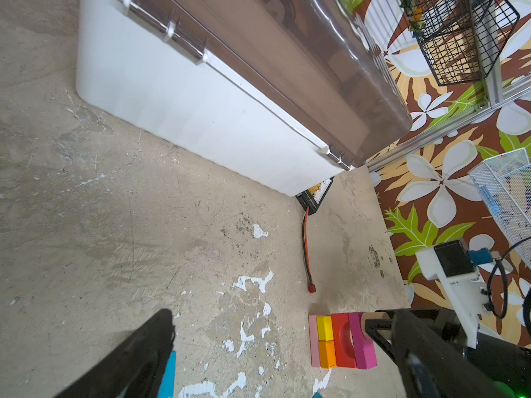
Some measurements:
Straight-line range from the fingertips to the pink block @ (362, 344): 10.0 inches.
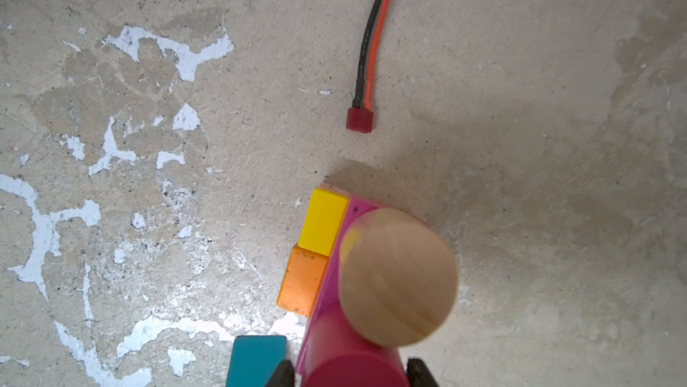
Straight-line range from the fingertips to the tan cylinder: 1.6 inches.
